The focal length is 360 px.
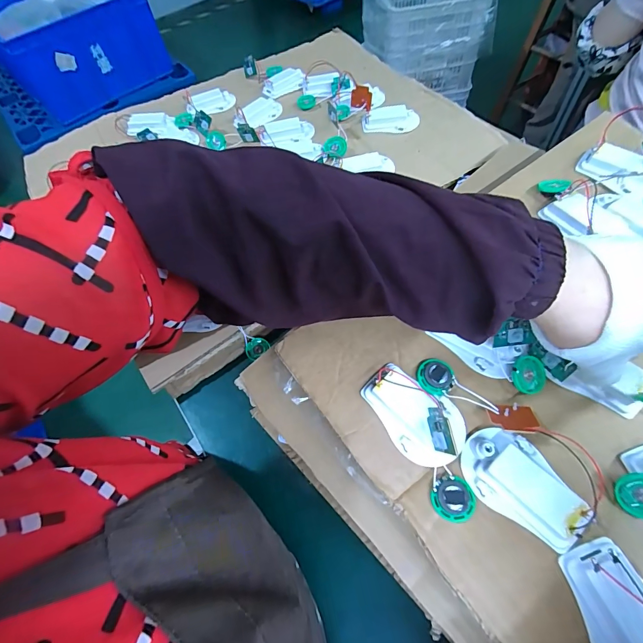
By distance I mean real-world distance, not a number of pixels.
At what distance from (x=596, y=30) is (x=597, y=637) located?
933 millimetres

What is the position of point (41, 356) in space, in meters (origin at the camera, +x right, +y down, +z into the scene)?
(-0.122, 0.015, 0.156)

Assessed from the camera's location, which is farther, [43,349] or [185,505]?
[185,505]

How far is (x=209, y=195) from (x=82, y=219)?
2.24 inches

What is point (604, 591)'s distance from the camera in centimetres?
20.3

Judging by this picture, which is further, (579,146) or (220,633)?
(579,146)

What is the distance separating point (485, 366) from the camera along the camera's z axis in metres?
0.28

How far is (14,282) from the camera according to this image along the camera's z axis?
145mm

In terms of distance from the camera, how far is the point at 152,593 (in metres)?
0.16

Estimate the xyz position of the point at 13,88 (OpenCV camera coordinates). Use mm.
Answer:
(-1671, -1265, 1943)

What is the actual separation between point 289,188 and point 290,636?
233 millimetres

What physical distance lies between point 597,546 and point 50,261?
336mm

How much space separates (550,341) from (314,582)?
0.28 m

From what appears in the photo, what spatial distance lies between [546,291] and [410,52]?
135.7 cm

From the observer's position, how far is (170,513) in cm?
19.2

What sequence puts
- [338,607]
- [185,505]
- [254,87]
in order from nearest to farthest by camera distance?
1. [185,505]
2. [338,607]
3. [254,87]

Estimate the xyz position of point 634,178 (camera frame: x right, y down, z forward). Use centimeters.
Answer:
(29.5, -13.5, 33.8)

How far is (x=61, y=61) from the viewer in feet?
5.36

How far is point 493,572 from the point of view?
225mm

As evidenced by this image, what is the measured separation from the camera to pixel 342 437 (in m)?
0.27

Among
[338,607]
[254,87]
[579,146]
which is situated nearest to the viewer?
[338,607]

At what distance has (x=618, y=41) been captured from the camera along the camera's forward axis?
2.157ft

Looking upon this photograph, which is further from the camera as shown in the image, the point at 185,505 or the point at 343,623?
the point at 343,623
